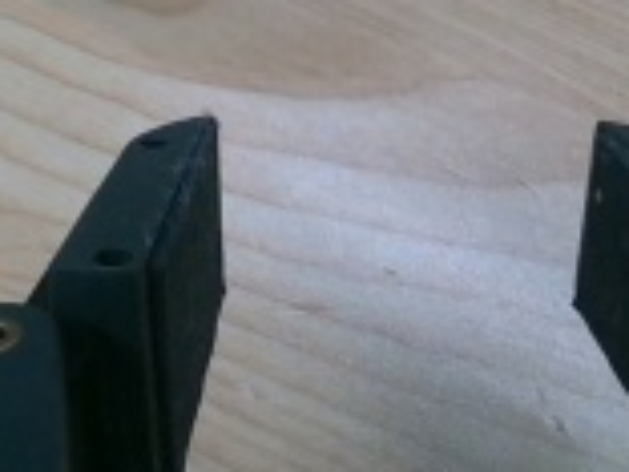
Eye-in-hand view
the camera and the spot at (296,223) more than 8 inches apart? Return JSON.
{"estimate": false}

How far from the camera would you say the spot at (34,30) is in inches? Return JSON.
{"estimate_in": 7.4}

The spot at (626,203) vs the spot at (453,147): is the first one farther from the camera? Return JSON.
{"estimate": false}

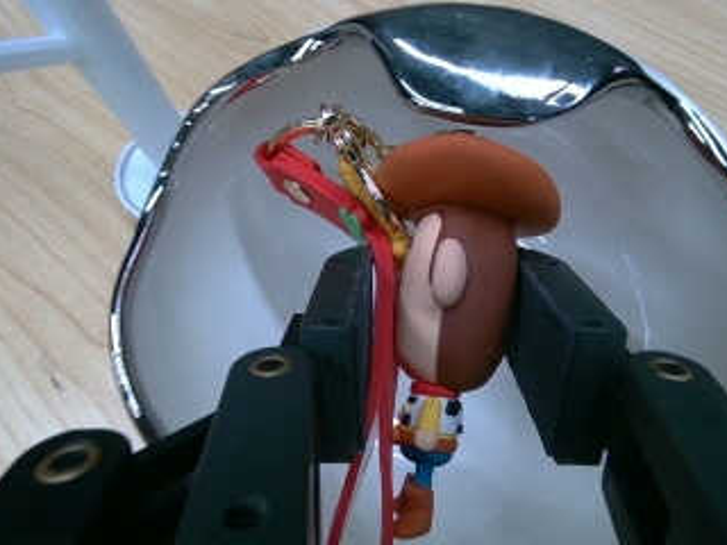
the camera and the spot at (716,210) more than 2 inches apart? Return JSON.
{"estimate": true}

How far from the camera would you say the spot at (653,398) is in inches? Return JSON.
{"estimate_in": 2.4}

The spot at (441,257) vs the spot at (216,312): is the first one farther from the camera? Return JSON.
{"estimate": false}

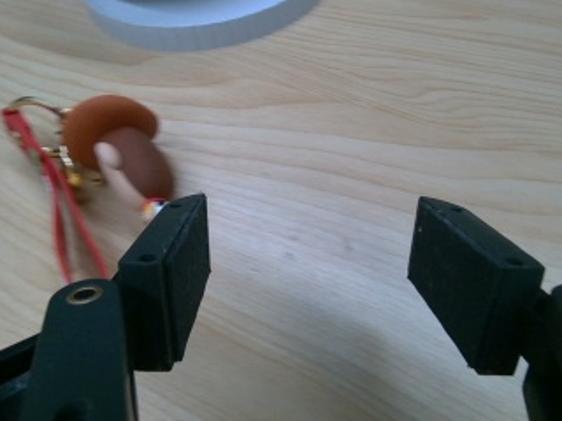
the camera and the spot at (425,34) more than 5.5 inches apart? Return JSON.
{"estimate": true}

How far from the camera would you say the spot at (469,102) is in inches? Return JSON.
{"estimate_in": 7.3}

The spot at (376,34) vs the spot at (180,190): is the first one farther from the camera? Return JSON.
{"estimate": true}

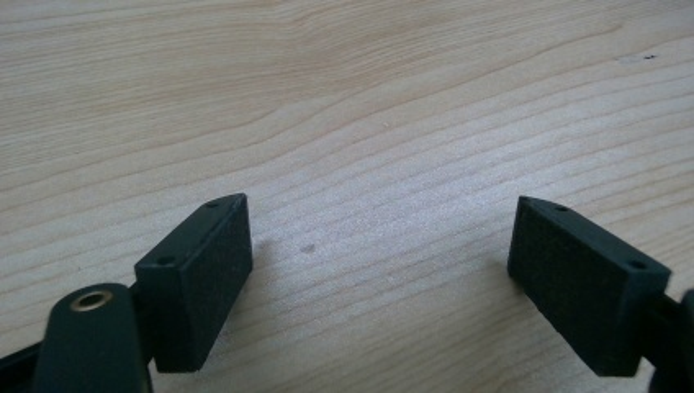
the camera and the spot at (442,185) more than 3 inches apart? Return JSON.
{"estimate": true}

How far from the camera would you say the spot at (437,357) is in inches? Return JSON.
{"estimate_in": 3.6}

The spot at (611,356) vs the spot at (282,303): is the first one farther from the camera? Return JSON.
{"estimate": false}

